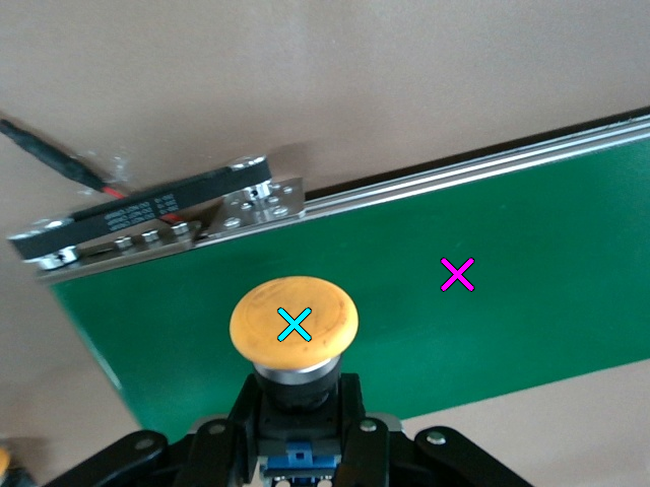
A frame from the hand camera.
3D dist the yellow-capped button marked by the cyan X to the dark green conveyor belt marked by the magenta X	12.0 centimeters
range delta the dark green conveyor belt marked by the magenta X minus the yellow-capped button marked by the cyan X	9.1 centimeters
